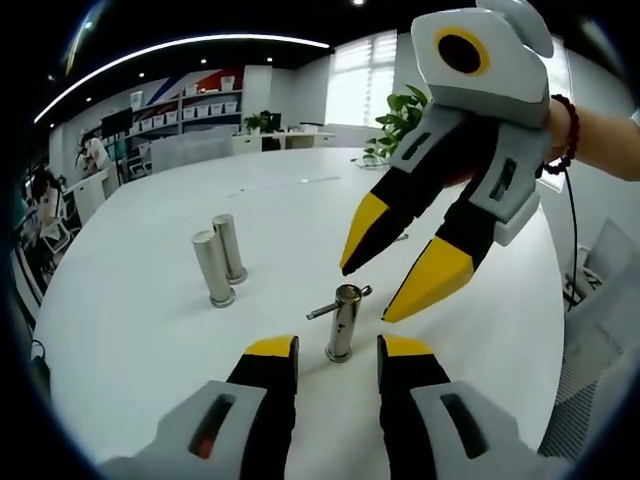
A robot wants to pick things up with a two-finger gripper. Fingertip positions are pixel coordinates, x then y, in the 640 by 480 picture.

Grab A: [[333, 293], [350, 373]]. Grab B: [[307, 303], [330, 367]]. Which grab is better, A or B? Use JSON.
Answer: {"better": "B", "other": "blocked"}

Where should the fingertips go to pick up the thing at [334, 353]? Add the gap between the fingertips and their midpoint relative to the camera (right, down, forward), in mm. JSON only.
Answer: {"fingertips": [[285, 354], [365, 309]], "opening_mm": 59, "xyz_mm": [-2, 51, 117]}

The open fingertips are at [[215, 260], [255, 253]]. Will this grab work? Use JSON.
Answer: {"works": false, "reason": "finger_hits_object"}

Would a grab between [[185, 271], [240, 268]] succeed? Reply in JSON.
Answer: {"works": true}

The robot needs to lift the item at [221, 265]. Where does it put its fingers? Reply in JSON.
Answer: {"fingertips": [[192, 273], [233, 263]]}

